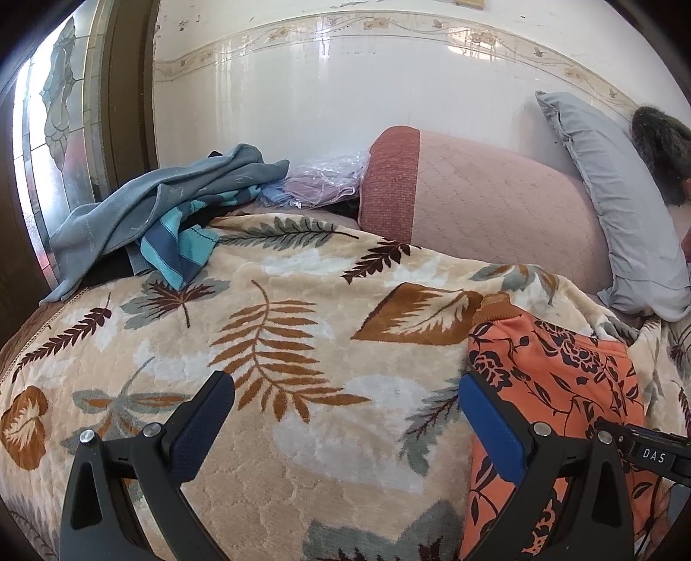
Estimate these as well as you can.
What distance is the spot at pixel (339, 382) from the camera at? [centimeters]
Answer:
22.4 cm
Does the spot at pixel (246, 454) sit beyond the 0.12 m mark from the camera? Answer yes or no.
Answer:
yes
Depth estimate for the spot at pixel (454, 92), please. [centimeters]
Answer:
50.6 cm
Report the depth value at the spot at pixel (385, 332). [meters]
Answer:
0.276 m
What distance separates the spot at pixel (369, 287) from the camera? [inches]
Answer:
12.4 in
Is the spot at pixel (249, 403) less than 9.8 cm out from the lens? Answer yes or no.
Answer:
no
